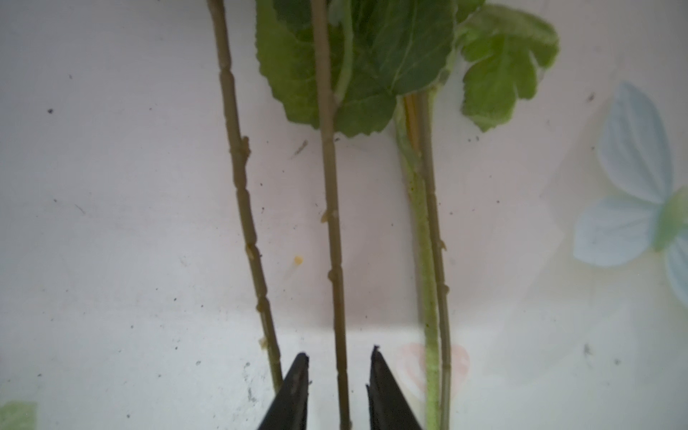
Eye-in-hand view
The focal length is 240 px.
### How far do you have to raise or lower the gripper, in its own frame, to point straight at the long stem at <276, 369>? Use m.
down by 0.028 m

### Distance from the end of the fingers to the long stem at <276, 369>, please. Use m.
0.046 m

